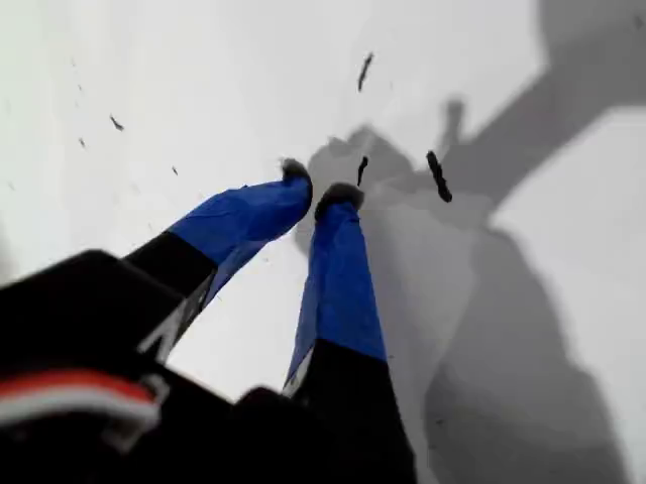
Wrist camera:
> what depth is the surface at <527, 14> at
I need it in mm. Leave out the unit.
138
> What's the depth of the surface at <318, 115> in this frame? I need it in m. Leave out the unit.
0.184
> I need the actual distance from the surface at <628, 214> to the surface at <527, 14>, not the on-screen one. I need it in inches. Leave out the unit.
2.4
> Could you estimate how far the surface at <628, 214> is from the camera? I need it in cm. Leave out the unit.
13.7
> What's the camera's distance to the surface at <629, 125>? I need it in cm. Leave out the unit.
13.2
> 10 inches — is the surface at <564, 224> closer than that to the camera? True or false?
True.
